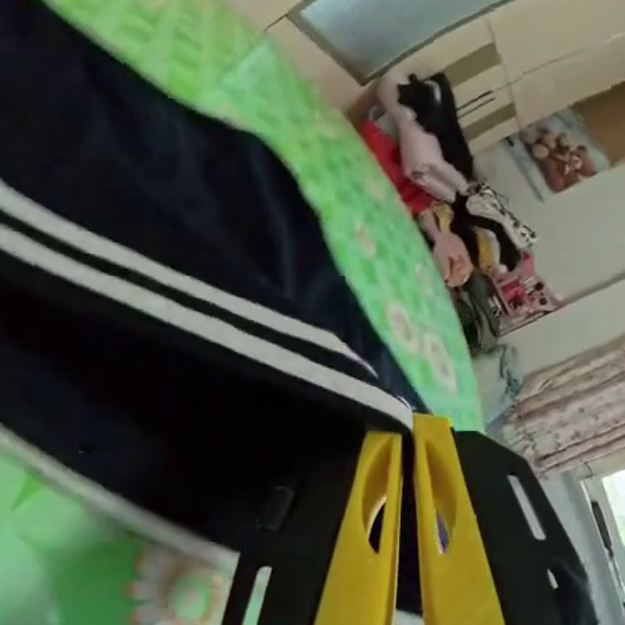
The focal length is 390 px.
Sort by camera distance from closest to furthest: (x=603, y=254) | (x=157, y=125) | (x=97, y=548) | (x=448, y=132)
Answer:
(x=97, y=548)
(x=157, y=125)
(x=448, y=132)
(x=603, y=254)

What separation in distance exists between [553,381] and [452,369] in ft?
5.478

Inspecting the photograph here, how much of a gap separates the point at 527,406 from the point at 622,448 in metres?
0.676

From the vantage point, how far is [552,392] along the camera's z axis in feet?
6.282

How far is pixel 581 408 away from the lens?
176.3 centimetres

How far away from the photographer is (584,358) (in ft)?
6.282

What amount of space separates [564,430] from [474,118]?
1.877m

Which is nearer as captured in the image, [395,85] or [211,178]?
[211,178]

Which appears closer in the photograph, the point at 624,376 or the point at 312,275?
the point at 312,275

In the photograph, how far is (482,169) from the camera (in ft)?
8.347

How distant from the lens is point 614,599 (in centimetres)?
153.7

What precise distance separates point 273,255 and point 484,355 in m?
1.988

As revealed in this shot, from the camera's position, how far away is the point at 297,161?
0.632 metres

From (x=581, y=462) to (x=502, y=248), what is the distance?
53.66 inches

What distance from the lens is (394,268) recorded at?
2.439 feet

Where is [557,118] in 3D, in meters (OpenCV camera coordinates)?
(1.563, -1.462, 2.232)

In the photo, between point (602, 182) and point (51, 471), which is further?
point (602, 182)

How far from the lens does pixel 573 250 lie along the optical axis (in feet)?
7.135

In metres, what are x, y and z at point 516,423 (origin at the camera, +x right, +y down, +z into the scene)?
(1.170, 0.601, 1.956)

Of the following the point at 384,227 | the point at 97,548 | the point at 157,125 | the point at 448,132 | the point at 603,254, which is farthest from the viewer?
the point at 603,254

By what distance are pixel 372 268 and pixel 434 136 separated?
111.3cm

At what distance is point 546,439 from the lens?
1892 mm

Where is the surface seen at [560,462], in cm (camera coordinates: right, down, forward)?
(146.6, 83.0, 185.3)
